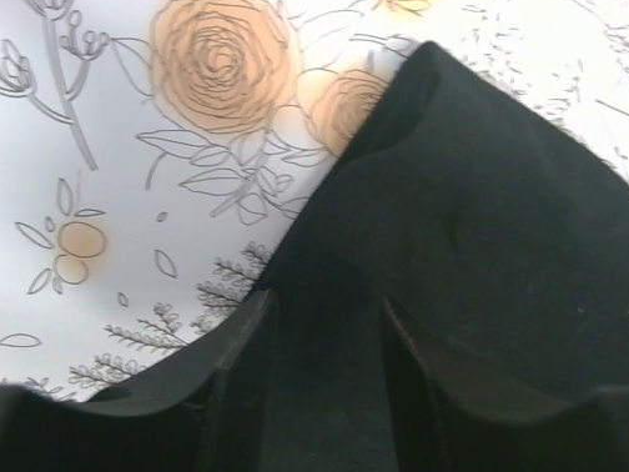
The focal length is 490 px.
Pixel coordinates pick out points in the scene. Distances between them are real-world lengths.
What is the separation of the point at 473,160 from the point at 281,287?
2.83 inches

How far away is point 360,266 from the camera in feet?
0.52

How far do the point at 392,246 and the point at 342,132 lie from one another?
40 mm

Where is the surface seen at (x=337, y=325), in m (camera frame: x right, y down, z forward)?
(0.008, 0.030, 0.163)

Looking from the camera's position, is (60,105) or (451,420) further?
(60,105)

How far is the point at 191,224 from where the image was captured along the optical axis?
14.6 centimetres

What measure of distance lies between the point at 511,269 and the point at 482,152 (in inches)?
1.69

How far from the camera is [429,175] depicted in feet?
0.49

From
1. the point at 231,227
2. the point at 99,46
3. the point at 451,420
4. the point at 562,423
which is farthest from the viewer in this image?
the point at 231,227

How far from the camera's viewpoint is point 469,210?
0.511 ft

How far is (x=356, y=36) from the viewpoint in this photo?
0.445 feet

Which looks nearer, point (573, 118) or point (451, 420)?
point (451, 420)

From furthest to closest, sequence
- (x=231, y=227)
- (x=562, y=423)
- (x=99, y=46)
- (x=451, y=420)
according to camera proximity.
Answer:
(x=231, y=227)
(x=99, y=46)
(x=451, y=420)
(x=562, y=423)

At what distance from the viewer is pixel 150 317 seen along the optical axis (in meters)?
0.15

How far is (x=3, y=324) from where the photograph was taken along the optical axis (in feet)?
0.48

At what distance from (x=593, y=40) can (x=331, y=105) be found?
0.271 ft

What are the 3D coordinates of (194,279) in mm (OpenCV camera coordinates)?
(-37, 13, 152)

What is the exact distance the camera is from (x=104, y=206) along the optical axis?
5.54 inches

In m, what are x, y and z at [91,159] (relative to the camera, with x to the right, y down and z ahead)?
(-0.061, -0.021, 0.136)

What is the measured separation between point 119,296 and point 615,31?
171 millimetres

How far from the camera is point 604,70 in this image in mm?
149

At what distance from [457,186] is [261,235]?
0.06 m

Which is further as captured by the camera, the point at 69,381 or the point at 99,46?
the point at 69,381
